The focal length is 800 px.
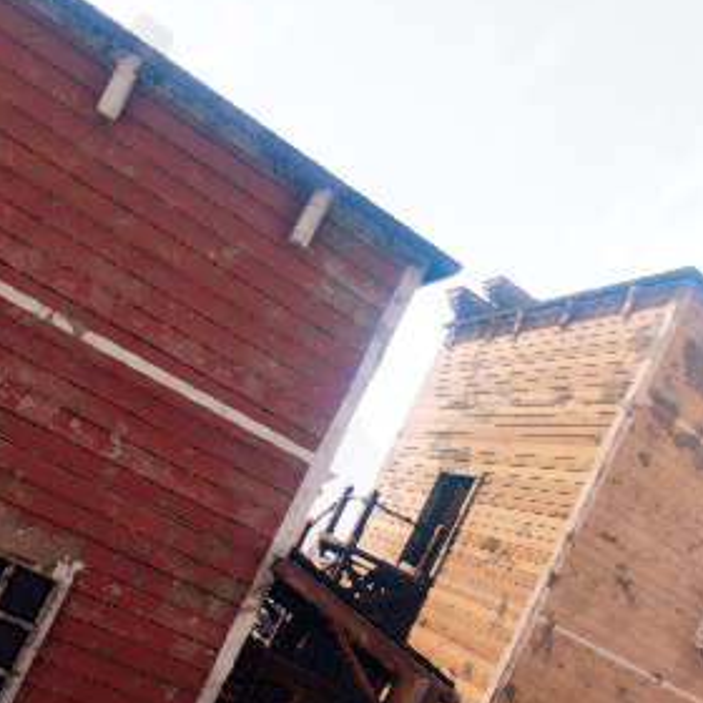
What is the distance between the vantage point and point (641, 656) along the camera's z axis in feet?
43.5

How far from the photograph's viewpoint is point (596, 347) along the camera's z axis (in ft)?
50.0

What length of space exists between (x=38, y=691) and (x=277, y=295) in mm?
3886

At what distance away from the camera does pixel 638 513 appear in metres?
13.4

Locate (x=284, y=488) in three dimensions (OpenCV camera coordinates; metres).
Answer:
(-0.59, 1.23, 7.00)

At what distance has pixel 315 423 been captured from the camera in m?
7.16

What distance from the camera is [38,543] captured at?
6.16 m

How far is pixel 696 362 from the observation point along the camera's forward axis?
46.1 ft

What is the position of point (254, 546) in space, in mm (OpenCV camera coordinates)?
(-856, 1721, 6862)

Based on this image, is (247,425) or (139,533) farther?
(247,425)

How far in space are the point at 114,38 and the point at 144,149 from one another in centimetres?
76

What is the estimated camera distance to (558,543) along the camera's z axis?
12866 mm

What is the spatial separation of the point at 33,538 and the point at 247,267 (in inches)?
112

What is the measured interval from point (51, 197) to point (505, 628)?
385 inches

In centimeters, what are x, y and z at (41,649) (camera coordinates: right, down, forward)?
(-254, 241, 610)

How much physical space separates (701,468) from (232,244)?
10.3m

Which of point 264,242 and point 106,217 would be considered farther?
point 264,242

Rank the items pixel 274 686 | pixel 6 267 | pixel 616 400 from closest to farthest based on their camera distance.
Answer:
pixel 6 267, pixel 274 686, pixel 616 400

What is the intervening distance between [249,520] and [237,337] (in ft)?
5.16

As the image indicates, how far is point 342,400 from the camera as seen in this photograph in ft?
23.9

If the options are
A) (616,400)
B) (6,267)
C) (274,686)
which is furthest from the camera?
(616,400)

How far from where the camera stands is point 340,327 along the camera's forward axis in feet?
24.0
